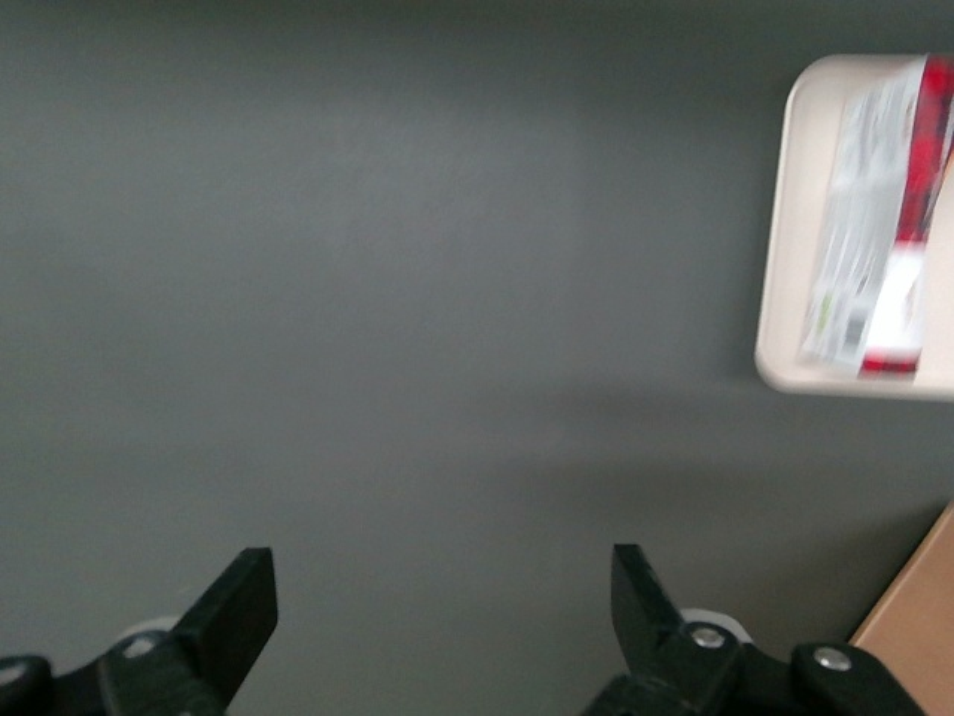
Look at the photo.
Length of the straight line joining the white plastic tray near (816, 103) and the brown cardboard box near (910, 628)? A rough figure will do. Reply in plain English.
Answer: Around 45 centimeters, point to point.
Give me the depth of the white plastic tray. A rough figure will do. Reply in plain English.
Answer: 47 centimeters or so.
